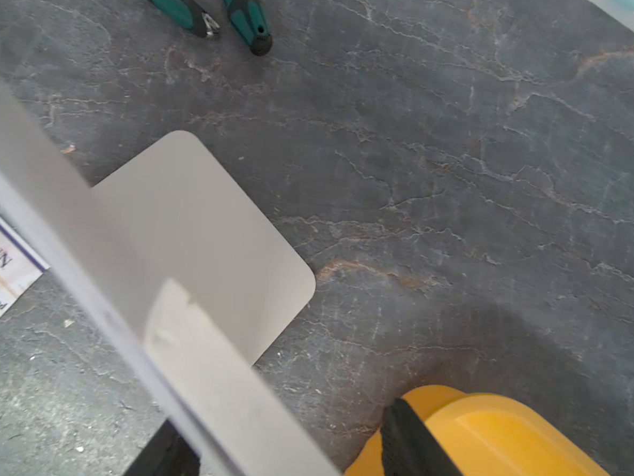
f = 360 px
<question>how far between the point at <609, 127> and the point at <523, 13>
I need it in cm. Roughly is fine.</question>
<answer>Estimated: 12 cm.</answer>
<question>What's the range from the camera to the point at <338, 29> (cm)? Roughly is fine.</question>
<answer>The depth is 29 cm.</answer>
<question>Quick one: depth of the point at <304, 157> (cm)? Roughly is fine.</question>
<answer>27 cm or so.</answer>
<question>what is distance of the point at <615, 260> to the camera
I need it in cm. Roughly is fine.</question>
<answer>Estimated at 31 cm.</answer>
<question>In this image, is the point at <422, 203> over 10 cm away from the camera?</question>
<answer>Yes.</answer>
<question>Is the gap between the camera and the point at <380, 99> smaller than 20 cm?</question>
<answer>No.</answer>
